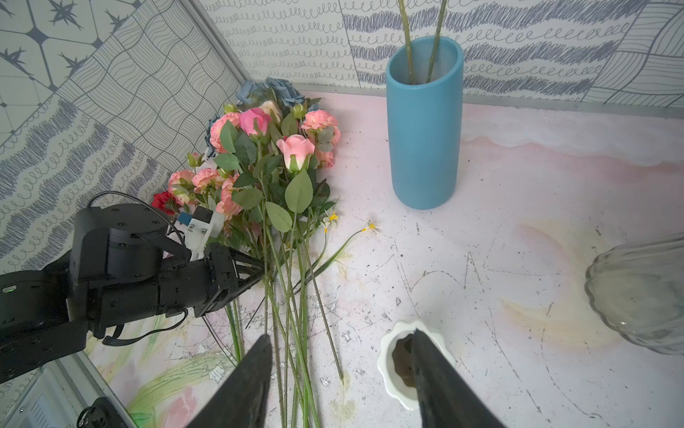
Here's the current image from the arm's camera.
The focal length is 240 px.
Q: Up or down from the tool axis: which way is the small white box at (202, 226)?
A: down
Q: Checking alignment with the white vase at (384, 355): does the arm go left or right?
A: right
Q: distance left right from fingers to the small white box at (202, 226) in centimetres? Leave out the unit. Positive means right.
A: -20.8
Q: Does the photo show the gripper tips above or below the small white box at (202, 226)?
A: below
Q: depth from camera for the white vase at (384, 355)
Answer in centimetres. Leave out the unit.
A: 17.2
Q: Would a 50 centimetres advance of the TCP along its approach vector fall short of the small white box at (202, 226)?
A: no
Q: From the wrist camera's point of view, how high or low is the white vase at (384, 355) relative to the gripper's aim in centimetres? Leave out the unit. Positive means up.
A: -7.7
